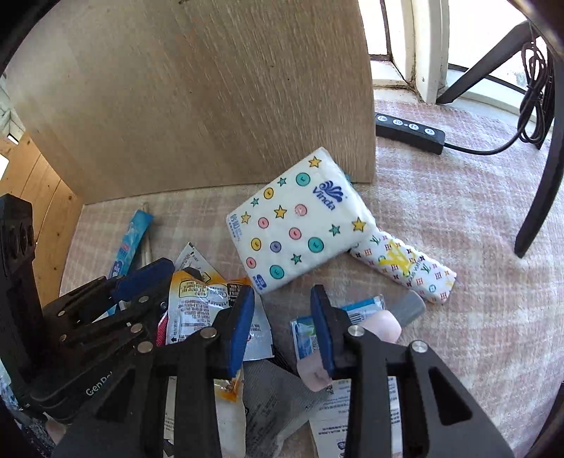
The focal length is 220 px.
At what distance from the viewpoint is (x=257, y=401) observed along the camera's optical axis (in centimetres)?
10.0

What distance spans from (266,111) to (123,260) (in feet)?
0.58

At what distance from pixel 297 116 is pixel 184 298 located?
0.12 meters

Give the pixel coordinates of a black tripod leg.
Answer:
[550,181]

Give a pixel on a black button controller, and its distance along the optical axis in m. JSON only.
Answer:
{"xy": [409, 132], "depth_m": 0.127}

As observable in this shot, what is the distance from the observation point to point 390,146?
0.14 m

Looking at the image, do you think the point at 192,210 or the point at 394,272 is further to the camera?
the point at 192,210

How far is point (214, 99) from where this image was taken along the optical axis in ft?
0.37

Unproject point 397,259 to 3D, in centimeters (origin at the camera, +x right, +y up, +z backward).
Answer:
(6.1, -1.3, -10.3)

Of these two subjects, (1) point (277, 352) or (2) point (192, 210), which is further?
(2) point (192, 210)

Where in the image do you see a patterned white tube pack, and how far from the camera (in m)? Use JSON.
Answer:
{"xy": [405, 268], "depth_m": 0.101}

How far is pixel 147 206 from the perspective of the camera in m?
0.20

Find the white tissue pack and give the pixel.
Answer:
(300, 222)

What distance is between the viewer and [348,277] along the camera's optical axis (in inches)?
4.52

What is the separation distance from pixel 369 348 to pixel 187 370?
0.06 metres

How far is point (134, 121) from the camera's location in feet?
0.44

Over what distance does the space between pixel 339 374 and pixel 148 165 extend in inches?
9.06

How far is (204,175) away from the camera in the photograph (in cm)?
17.6

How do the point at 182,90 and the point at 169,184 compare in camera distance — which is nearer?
the point at 182,90

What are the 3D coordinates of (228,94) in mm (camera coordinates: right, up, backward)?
(-33, 85, -109)

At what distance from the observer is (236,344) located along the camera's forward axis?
7.3 cm
